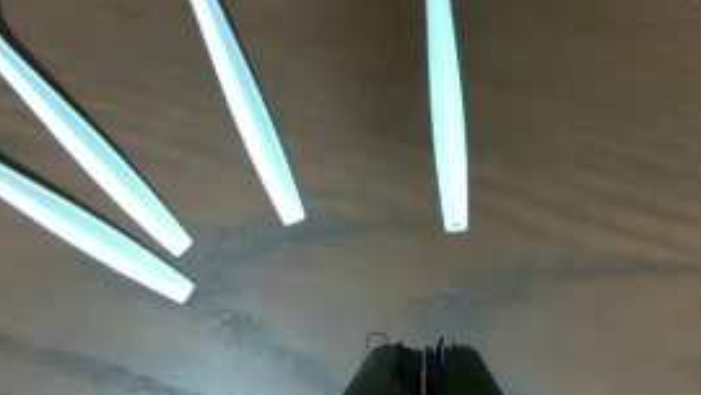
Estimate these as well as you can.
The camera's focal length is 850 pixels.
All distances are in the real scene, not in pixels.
The distance of the spot at pixel (89, 50) from the spot at pixel (297, 9) is about 75mm.
The spot at pixel (297, 9) sits 303mm from the camera.
From the viewpoint of this photo, the spot at pixel (89, 50) is 303mm away.
The straight-line distance between the spot at pixel (209, 292) and the spot at pixel (354, 224) is 56mm.
A straight line from the spot at pixel (414, 248) to the spot at pixel (271, 120) would be 68mm long.
From where the picture was taken, the spot at pixel (512, 157) is about 305mm away.
The distance from the camera to the spot at pixel (414, 248) is 306mm.
